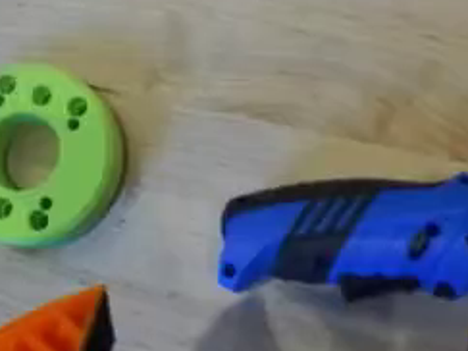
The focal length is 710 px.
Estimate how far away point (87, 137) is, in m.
0.335
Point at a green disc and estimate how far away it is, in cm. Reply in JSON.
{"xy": [26, 95], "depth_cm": 34.0}
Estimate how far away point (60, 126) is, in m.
0.338
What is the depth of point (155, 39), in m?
0.355
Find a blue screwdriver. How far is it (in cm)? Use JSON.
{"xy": [453, 238], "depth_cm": 28.7}
